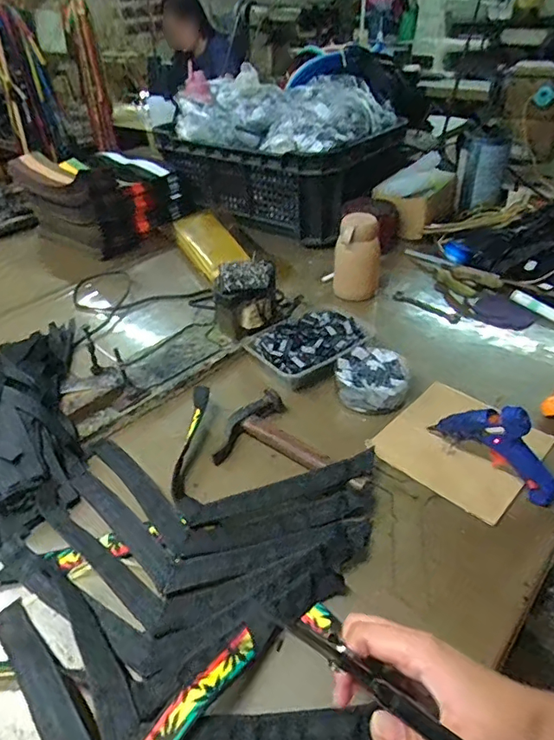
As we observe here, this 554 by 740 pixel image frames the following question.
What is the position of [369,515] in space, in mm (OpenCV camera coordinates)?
(95, 149, 510)

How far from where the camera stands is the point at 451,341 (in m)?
0.773

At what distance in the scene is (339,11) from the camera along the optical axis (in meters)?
1.683

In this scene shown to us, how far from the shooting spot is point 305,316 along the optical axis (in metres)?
0.772

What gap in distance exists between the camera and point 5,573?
0.476m

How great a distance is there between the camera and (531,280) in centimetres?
83.9

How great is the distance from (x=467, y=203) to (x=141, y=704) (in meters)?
1.115

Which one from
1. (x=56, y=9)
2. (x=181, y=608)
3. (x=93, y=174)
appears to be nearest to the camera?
(x=181, y=608)

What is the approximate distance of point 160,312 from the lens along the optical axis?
2.853 feet

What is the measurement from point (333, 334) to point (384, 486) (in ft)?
0.861

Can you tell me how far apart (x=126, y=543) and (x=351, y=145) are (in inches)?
34.35

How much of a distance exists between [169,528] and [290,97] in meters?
1.073

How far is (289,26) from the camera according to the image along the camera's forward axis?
1.904 meters

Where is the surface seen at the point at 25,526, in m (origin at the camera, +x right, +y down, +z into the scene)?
(-0.256, 0.159, 0.504)

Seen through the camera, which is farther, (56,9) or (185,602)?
(56,9)

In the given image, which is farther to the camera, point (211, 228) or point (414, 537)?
point (211, 228)

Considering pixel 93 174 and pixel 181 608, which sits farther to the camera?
pixel 93 174

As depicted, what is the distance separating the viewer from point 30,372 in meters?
0.596

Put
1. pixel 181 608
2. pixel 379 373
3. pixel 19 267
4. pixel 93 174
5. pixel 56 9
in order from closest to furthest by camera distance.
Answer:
pixel 181 608, pixel 379 373, pixel 93 174, pixel 19 267, pixel 56 9

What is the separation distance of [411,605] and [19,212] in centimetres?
129.5

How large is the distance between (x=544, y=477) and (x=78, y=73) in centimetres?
239.9

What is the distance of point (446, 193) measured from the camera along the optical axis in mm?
1163

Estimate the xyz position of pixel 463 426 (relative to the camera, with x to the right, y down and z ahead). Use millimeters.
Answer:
(203, 62, 539)
